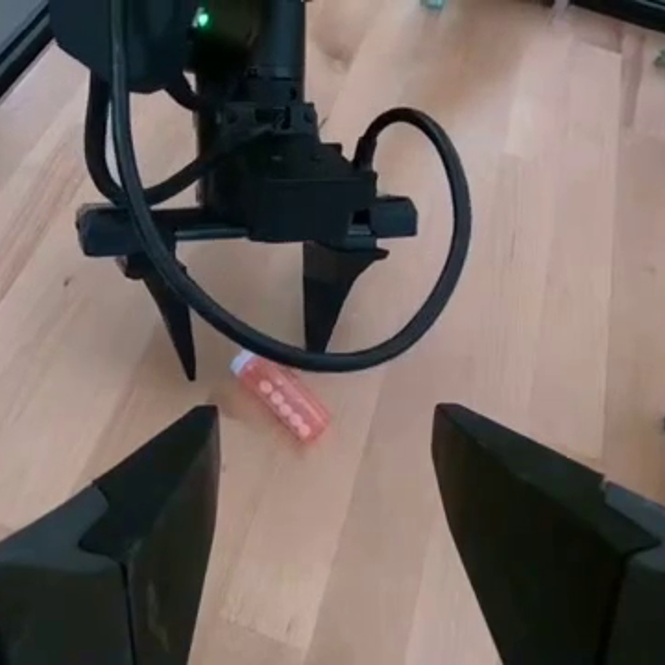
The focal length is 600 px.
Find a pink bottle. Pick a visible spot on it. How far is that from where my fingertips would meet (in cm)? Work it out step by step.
Where the fingertips would meet: pixel (325, 429), depth ≈ 10.9 cm
Pink bottle: pixel (274, 385), depth ≈ 35.8 cm
Forward = object depth - fingertip depth = 35.8 - 10.9 = 24.9 cm
Right of the fingertips ≈ -0.7 cm
Down from the fingertips ≈ 1.6 cm
Straight-line distance = √(forward² + right² + down²) = √(24.9² + (-0.7)² + 1.6²) = 25.0 cm
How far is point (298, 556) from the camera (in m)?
0.313
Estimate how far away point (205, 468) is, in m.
0.089
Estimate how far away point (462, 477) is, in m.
0.092
